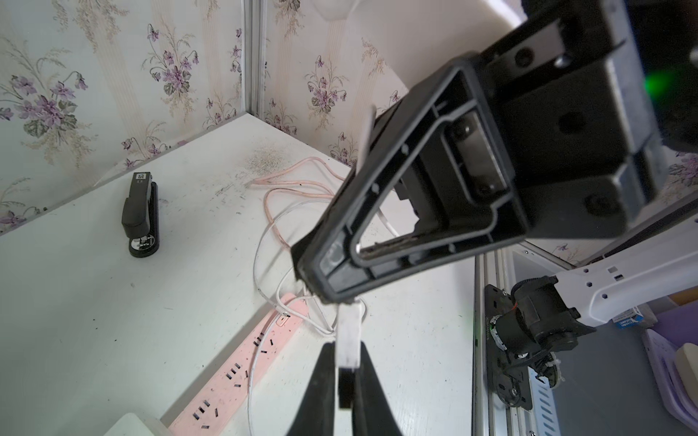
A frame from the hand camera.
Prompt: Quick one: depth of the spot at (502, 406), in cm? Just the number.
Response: 38.1

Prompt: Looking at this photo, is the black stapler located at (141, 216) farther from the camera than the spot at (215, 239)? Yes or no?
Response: No.

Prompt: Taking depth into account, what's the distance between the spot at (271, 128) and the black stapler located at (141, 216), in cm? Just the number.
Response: 41.7

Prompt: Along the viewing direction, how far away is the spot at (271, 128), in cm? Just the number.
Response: 69.0

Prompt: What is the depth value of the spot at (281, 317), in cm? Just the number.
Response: 34.5

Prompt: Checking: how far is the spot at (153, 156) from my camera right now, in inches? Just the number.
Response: 21.2

